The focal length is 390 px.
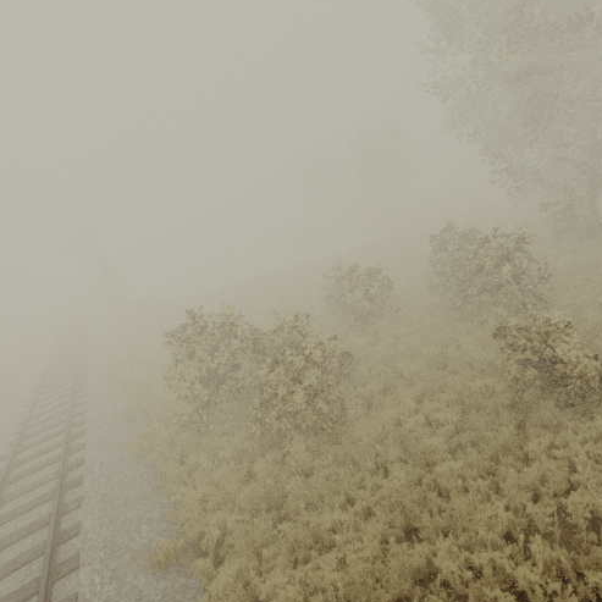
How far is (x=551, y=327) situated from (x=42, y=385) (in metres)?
21.7

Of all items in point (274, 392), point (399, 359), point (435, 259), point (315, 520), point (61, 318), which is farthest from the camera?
point (61, 318)

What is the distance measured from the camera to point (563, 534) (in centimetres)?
602

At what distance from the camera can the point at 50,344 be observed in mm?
30050

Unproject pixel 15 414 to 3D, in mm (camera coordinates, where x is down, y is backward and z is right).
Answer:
(4688, -17254, -11857)

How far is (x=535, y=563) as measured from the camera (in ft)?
18.6

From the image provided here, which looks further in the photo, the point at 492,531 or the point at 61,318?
the point at 61,318

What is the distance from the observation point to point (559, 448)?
289 inches

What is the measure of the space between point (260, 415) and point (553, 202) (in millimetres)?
17705

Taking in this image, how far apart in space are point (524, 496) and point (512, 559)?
121 centimetres

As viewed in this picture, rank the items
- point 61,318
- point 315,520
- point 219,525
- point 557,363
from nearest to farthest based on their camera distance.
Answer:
point 315,520 < point 557,363 < point 219,525 < point 61,318

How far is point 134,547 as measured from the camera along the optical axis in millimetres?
7922

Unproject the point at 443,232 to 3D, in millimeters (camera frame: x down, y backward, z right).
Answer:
(-2978, -16402, 6204)

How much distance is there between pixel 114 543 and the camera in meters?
8.19

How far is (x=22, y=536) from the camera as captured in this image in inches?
355

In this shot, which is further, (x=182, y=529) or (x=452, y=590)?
(x=182, y=529)

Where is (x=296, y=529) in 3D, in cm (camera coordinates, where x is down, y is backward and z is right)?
(396, -700, -6)

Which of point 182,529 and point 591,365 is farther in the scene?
point 182,529

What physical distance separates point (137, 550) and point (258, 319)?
46.9 feet

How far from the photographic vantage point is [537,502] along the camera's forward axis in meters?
6.65

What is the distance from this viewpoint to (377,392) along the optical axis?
10.6 m

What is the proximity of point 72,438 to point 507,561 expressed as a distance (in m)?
12.6
